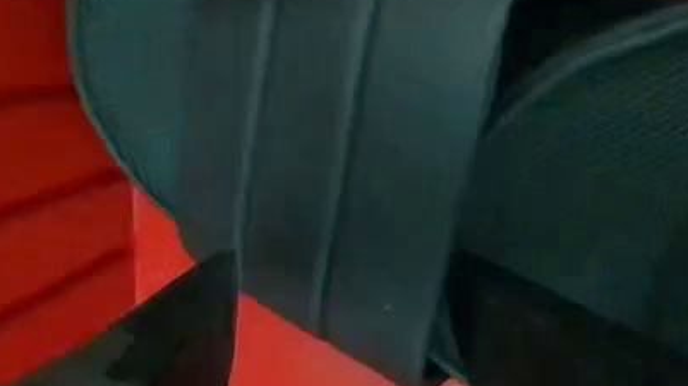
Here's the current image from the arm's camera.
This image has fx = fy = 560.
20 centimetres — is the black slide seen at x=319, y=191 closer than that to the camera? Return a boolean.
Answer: true
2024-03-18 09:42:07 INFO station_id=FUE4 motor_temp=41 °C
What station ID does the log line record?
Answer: The log line records the station ID as FUE4.
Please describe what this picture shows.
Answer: The picture is a blurry close-up of a dark object with a broad, grooved band, resembling a slide sandal, against a red background, with dark gripper fingers at the lower edge.
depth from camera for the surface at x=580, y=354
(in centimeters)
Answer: roughly 6.9 centimetres
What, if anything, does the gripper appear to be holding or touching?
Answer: Apparently the dark, grooved band
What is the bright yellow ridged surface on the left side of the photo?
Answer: The ridged surface on the left is red, not yellow.
